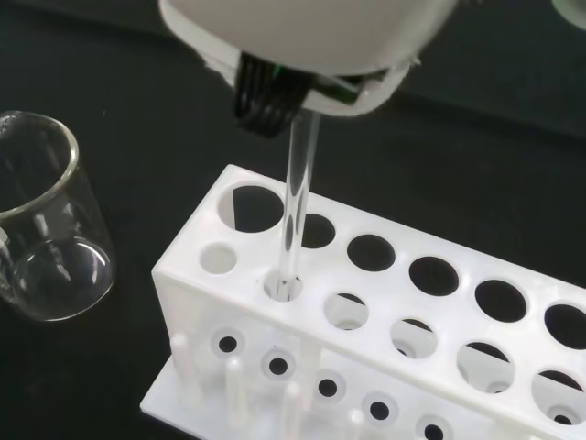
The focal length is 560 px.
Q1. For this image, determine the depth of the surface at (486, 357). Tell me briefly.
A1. The distance from the camera to the surface at (486, 357) is 12.1 inches.

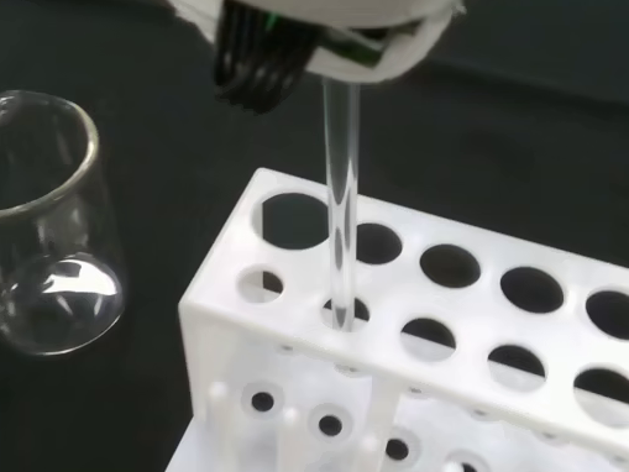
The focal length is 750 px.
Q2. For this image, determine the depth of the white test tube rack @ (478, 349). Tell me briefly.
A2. The distance from the camera to the white test tube rack @ (478, 349) is 10.2 inches.

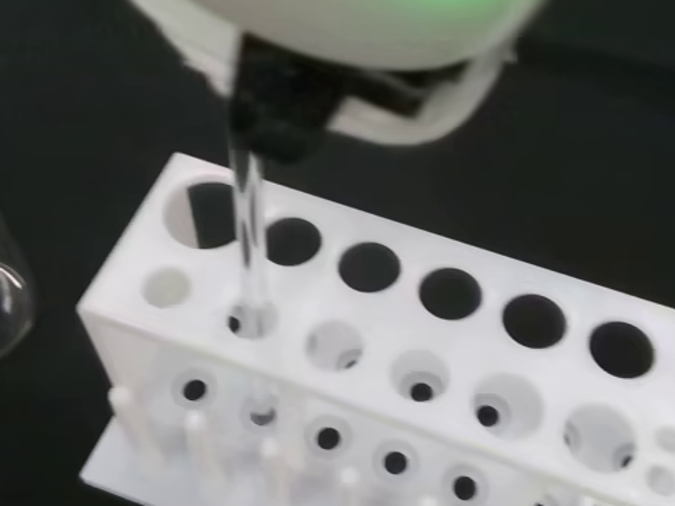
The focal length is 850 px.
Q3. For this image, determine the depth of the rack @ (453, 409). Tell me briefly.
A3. The distance from the camera to the rack @ (453, 409) is 10.6 inches.

